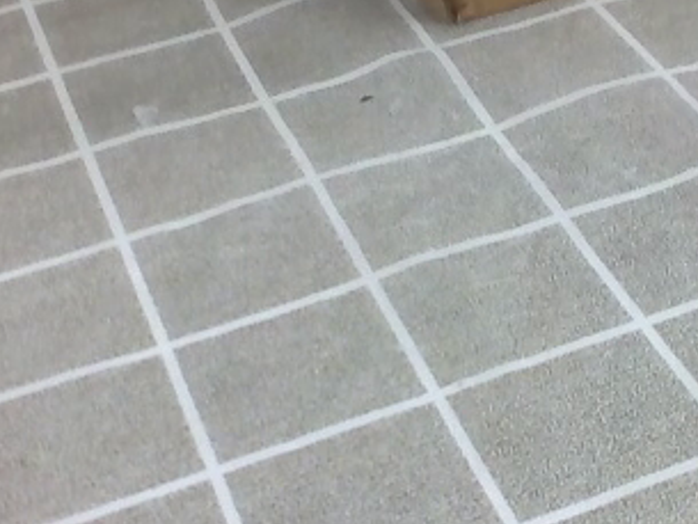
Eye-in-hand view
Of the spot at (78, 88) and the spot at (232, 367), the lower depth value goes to the spot at (232, 367).
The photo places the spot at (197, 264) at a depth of 32.3 cm.
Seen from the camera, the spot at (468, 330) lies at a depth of 29.7 cm.
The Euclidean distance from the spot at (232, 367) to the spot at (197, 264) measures 3.6 cm.
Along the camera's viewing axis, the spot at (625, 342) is 29.0 cm out.
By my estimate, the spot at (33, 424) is 28.9 cm from the camera.
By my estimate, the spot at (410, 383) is 28.7 cm from the camera.
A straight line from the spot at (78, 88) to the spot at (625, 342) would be 17.2 cm long.
